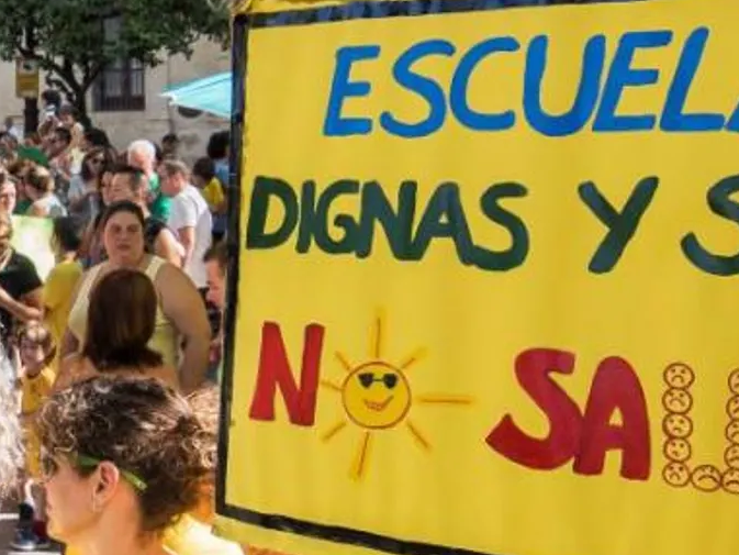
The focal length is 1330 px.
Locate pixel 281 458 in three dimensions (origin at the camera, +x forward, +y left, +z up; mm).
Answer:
(1889, 126, -257)

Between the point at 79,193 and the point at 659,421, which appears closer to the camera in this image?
the point at 659,421

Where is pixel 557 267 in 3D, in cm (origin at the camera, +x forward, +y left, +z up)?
(170, -23, 1)

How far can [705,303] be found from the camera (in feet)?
5.33

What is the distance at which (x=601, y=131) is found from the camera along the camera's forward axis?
169 cm

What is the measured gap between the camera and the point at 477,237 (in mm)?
1765

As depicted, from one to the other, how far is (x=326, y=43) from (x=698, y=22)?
51cm

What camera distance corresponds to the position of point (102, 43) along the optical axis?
690 inches

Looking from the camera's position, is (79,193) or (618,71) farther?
(79,193)

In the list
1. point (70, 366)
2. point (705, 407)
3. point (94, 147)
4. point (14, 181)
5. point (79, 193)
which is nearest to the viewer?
point (705, 407)

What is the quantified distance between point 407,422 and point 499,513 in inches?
6.6

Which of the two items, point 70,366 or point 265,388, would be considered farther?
point 70,366

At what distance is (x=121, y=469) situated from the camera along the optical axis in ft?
7.77

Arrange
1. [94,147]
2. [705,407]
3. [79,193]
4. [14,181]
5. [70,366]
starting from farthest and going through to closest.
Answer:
[94,147], [79,193], [14,181], [70,366], [705,407]

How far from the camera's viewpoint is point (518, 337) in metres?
1.72

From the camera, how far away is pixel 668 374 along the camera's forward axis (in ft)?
5.39

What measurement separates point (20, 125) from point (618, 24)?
74.8ft

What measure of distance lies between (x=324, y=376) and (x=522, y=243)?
333 mm

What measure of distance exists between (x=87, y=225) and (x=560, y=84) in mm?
6572

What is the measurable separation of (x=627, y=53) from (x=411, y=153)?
0.99ft

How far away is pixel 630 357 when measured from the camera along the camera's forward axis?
1.66 metres

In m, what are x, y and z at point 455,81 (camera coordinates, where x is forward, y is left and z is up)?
(1.81, -0.11, 0.26)

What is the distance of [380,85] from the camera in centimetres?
187
